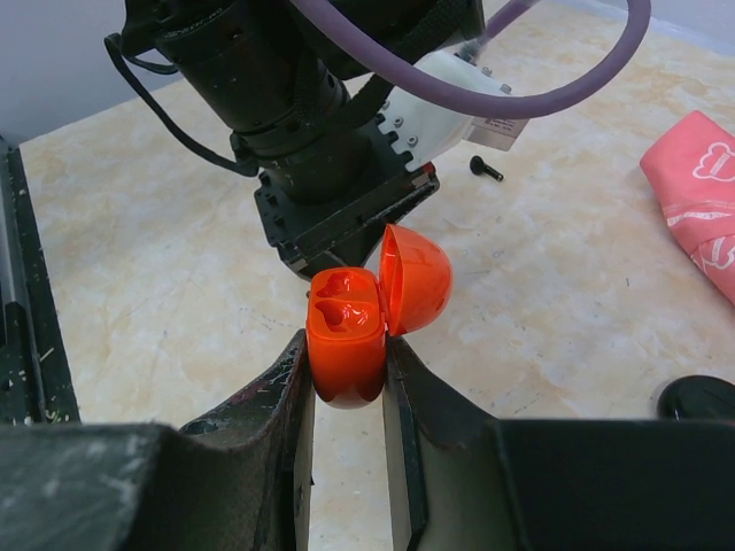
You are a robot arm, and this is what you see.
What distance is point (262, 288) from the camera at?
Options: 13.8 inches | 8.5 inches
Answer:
13.8 inches
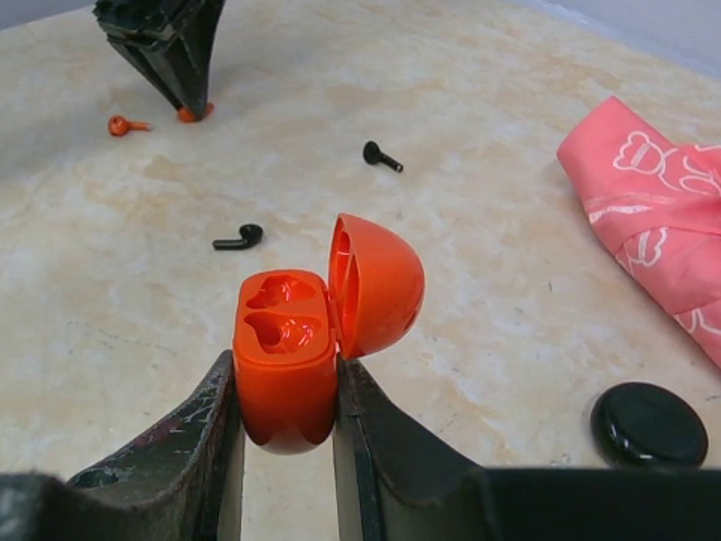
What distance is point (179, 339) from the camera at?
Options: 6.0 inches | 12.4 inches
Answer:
12.4 inches
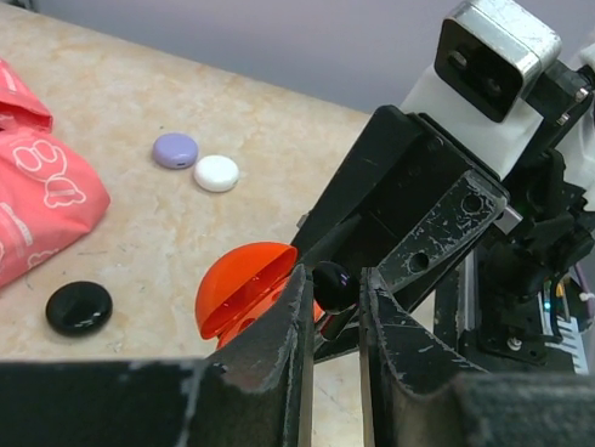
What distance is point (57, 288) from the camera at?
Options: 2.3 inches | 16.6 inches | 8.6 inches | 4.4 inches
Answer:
16.6 inches
